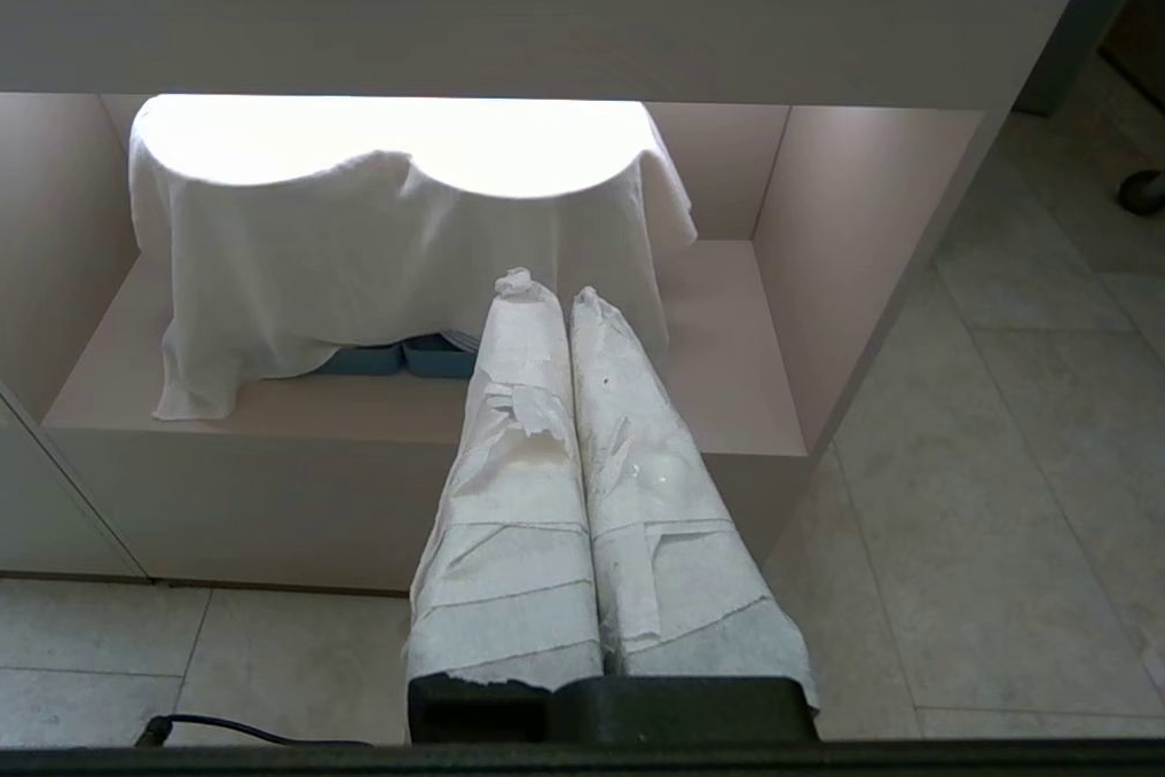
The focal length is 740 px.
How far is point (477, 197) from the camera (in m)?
0.648
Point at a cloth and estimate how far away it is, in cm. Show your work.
Position in the image: (337, 211)
Opposite edges: (170, 259), (688, 201)
Size in pixels = √((688 - 170)² + (259 - 201)²) = 521 px
Actual size ≈ 51.4 cm
Distance = focal length × actual size / size in pixels = 740 × 51.4 / 521 = 73.0 cm
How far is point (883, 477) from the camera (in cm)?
121.1
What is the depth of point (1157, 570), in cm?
112.3
